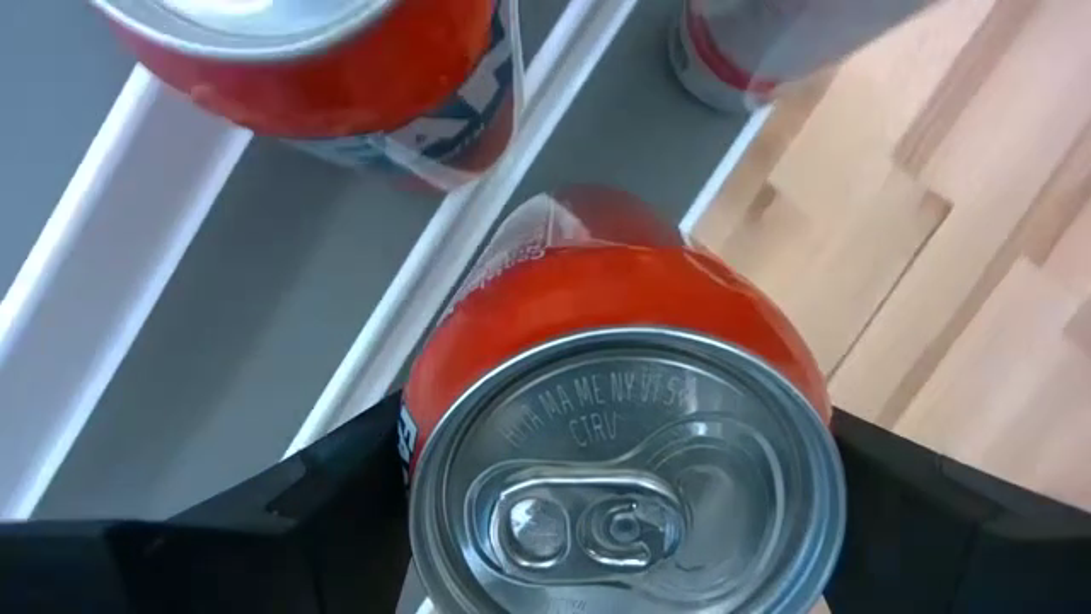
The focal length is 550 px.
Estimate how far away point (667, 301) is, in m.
0.071
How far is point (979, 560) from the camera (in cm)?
5.8
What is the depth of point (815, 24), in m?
0.140
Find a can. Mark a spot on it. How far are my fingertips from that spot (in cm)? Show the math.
Where the fingertips would meet: pixel (601, 409), depth ≈ 11.0 cm
Can: pixel (616, 442), depth ≈ 7.2 cm
Forward = object depth − fingertip depth = 7.2 − 11.0 = -3.8 cm
Right of the fingertips ≈ -0.1 cm
Down from the fingertips ≈ -0.2 cm
Distance = √(forward² + right² + down²) = √((-3.8)² + (-0.1)² + (-0.2)²) = 3.8 cm
